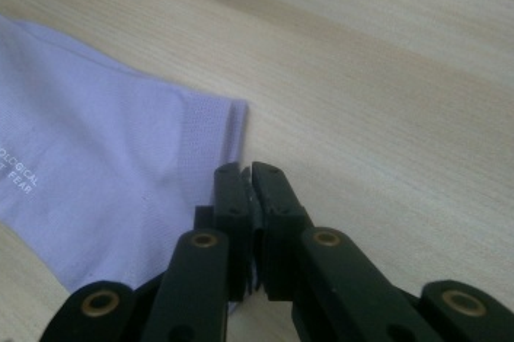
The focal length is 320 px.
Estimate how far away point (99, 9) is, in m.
0.159
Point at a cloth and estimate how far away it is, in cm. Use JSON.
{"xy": [85, 149], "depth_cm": 13.9}
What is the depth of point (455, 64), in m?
0.117
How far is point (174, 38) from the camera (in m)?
0.146
